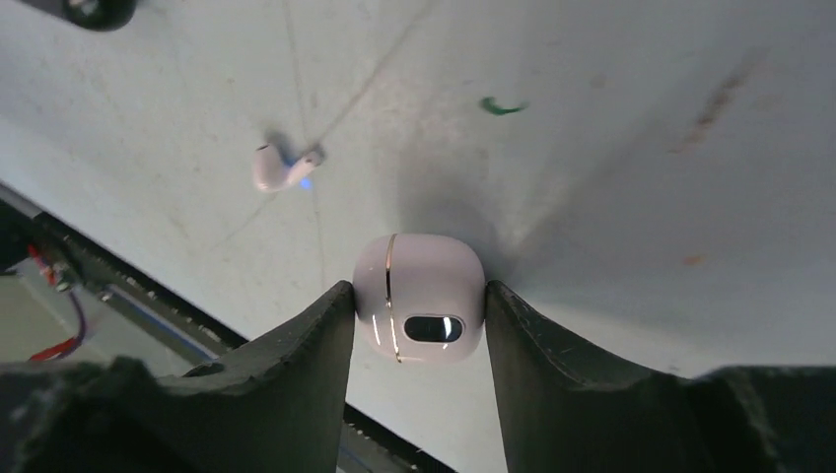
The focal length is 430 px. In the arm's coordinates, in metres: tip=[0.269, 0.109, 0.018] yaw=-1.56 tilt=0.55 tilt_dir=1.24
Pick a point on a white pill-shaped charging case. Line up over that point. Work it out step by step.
White pill-shaped charging case: pixel (419, 273)
Spot straight below the gripper: (419, 288)
Gap right in the image ~ 0.004 m
Gap up in the image ~ 0.014 m
Image right, in the arm's axes = (cos(yaw), sin(yaw)) = (cos(-1.56), sin(-1.56)) = (0.011, -1.000)
Image up, in the arm's axes = (-sin(yaw), cos(yaw)) = (1.000, 0.011)
Move = gap right * image right + gap up * image up = 0.004 * (0.011, -1.000) + 0.014 * (1.000, 0.011) = (0.014, -0.004) m
Target = tip + move = (0.269, 0.109) + (0.014, -0.004) = (0.283, 0.105) m
Length of the move = sqrt(0.014**2 + (-0.004)**2) = 0.015 m
Already lined up (within 0.02 m)? 0.015 < 0.02, so yes
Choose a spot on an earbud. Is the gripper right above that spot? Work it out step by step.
Earbud: pixel (277, 176)
Spot straight below the gripper: (419, 288)
Gap right in the image ~ -0.065 m
Gap up in the image ~ 0.023 m
Image right, in the arm's axes = (cos(yaw), sin(yaw)) = (cos(-1.56), sin(-1.56)) = (0.011, -1.000)
Image up, in the arm's axes = (-sin(yaw), cos(yaw)) = (1.000, 0.011)
Move = gap right * image right + gap up * image up = -0.065 * (0.011, -1.000) + 0.023 * (1.000, 0.011) = (0.022, 0.065) m
Target = tip + move = (0.269, 0.109) + (0.022, 0.065) = (0.291, 0.174) m
Length of the move = sqrt(0.022**2 + 0.065**2) = 0.069 m
Lined up (within 0.02 m)? 0.069 >= 0.02, so no
